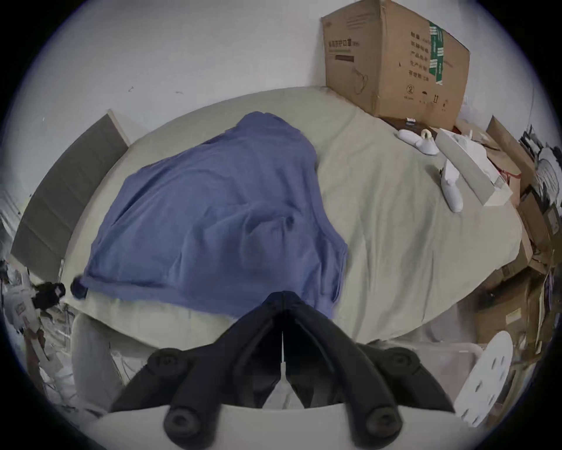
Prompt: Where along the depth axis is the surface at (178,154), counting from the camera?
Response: 0.433 meters

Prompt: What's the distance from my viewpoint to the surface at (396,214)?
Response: 0.234 meters

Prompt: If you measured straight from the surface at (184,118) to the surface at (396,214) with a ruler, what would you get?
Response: 1.123 meters

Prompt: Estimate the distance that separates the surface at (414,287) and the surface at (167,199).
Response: 0.479 meters

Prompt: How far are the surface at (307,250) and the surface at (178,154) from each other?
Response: 0.494 meters

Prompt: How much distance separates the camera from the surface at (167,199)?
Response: 0.311 meters

